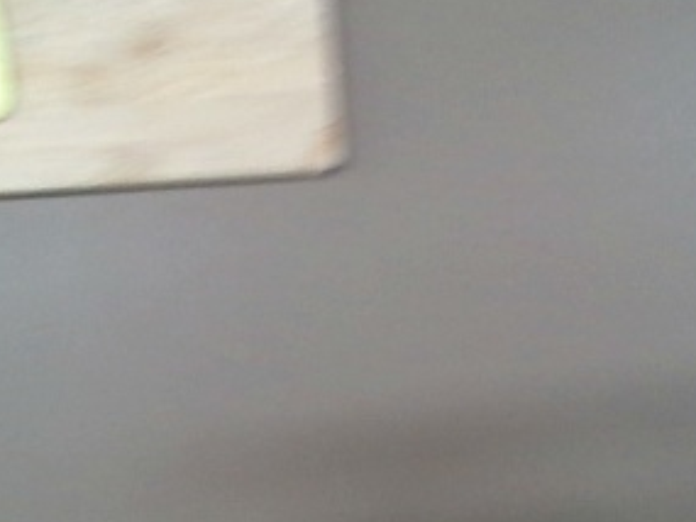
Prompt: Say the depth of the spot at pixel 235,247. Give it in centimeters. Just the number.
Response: 45.5

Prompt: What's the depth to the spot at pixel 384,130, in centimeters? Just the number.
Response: 46.5

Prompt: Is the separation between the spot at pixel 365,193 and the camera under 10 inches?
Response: Nope.

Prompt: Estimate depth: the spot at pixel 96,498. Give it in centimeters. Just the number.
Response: 44.4

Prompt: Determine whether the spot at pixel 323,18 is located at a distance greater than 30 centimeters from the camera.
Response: Yep.

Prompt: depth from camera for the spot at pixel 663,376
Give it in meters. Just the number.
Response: 0.480

